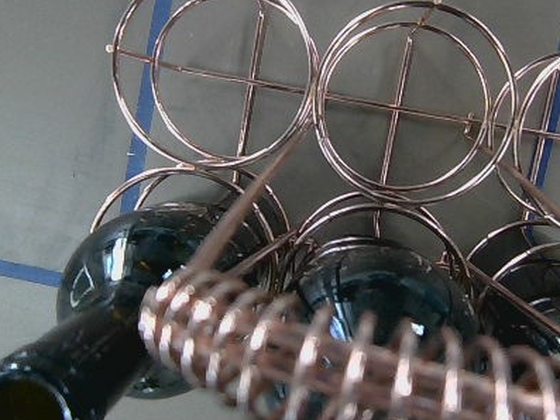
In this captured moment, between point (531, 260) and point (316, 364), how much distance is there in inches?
9.38

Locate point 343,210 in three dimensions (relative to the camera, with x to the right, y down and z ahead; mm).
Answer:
(36, 0, 370)

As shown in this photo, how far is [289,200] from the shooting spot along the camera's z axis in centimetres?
39.8

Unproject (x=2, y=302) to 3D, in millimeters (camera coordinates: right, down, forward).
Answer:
(-176, 58, 432)

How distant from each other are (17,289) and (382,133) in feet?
0.82

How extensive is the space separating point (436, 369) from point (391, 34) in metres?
0.33

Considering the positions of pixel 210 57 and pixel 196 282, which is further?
pixel 210 57

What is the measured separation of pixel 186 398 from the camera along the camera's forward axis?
0.43 m

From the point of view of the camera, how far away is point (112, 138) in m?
0.41

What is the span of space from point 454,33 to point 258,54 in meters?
0.12

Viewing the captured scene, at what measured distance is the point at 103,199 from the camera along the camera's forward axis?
0.41 metres

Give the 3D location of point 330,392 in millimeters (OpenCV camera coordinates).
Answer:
(6, 21, 76)

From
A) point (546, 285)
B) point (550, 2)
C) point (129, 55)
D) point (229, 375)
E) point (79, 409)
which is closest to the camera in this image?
point (229, 375)

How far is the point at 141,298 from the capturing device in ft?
0.69

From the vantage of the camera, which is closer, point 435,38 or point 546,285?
point 546,285

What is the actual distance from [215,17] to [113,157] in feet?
0.34

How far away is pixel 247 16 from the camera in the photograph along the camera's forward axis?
0.39 m

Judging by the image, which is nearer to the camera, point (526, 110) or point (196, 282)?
point (196, 282)

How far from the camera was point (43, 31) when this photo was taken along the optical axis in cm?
40.3

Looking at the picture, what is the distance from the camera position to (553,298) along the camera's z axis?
25.1cm

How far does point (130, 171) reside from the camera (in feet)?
1.34

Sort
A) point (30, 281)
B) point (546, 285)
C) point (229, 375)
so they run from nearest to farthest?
point (229, 375), point (546, 285), point (30, 281)

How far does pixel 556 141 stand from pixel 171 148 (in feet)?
0.76
